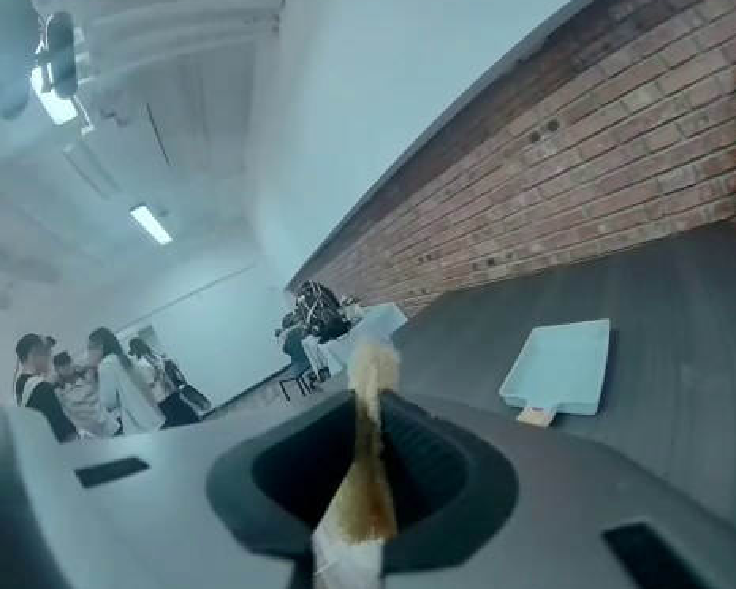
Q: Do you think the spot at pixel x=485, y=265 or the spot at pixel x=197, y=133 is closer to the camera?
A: the spot at pixel x=485, y=265
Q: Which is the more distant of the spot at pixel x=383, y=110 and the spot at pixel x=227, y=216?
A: the spot at pixel x=227, y=216
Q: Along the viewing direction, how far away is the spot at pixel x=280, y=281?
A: 13.4 feet
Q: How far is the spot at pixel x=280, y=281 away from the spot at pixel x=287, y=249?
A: 4.4 feet
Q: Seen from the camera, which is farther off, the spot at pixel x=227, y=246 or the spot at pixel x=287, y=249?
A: the spot at pixel x=227, y=246
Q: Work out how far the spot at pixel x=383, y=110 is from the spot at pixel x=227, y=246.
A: 14.0 feet
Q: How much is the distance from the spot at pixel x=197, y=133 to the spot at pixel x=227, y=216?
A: 7.5 feet
